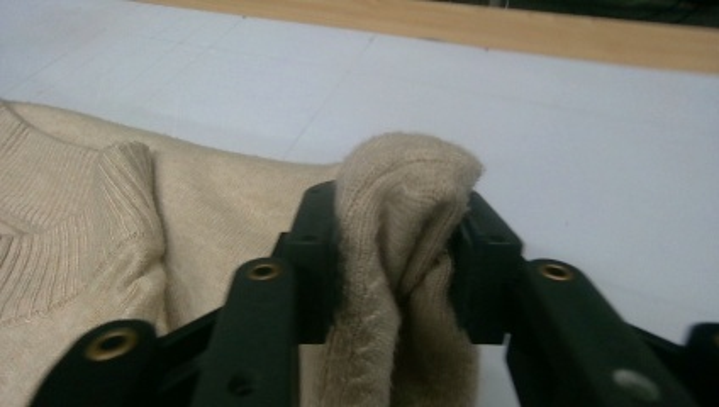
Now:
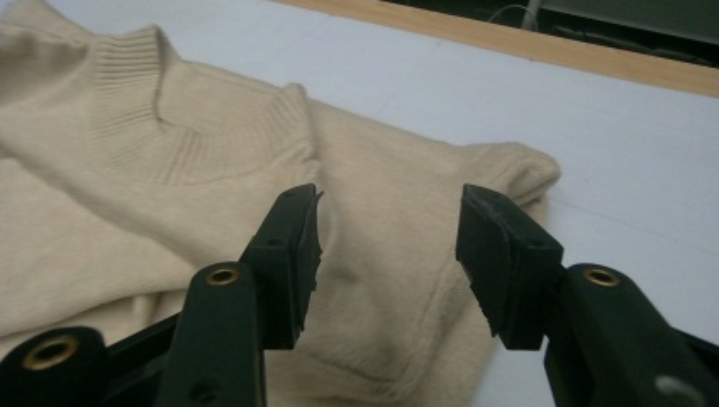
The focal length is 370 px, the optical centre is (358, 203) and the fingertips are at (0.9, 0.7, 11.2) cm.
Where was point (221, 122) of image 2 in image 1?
[50, 209]
